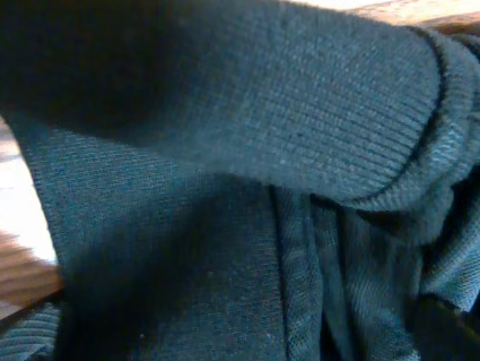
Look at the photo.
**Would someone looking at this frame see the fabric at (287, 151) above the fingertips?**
Yes.

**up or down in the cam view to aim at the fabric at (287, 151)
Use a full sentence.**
Seen from the hand camera, aiming at the fabric at (287, 151) calls for a shift up.

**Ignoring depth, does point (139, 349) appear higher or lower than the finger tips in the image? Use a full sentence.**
In the image, point (139, 349) appears lower than the finger tips.

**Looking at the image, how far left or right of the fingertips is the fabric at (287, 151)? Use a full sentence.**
Laterally, the fabric at (287, 151) lies away from the gripper tips by 0.8 cm right.

